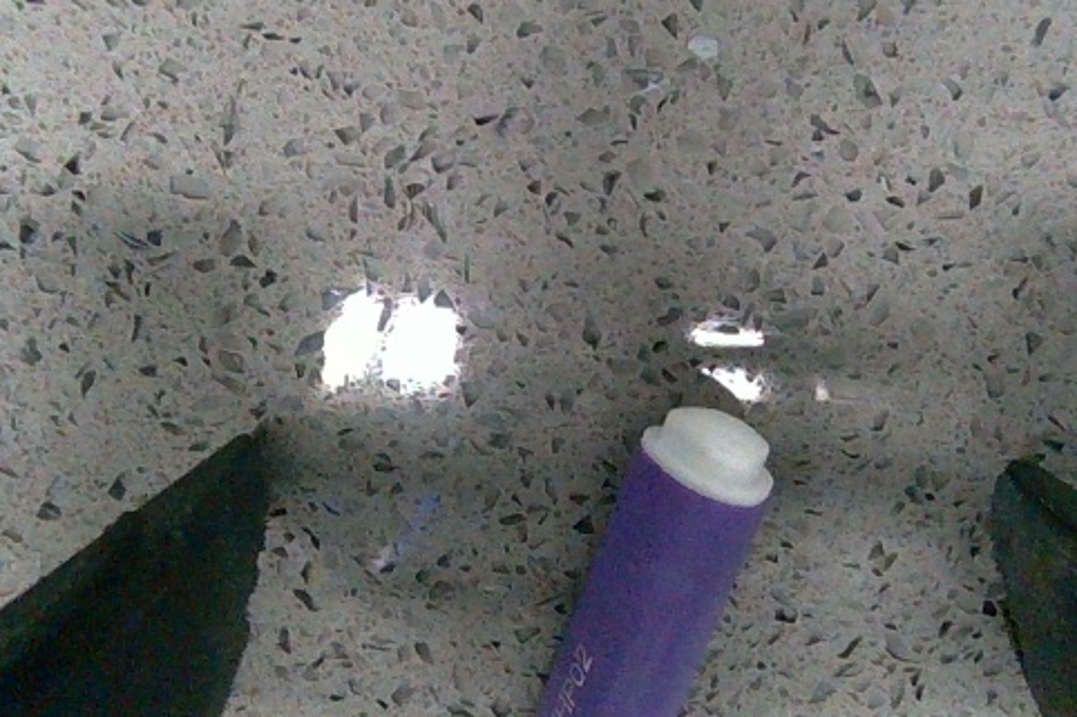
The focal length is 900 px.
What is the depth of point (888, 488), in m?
0.109
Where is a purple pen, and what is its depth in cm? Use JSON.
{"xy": [696, 488], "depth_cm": 9.5}
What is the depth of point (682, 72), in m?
0.099
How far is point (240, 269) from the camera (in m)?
0.103
